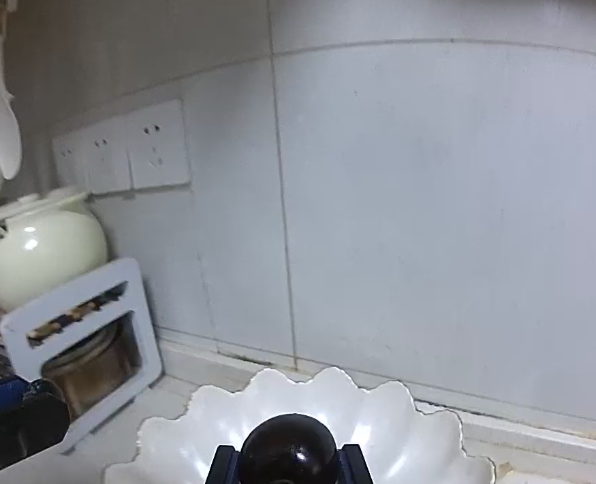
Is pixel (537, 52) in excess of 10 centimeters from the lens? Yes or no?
yes
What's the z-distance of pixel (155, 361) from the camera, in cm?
Estimated at 48.8 centimeters.
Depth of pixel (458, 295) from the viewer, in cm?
Close to 32.7 centimeters.
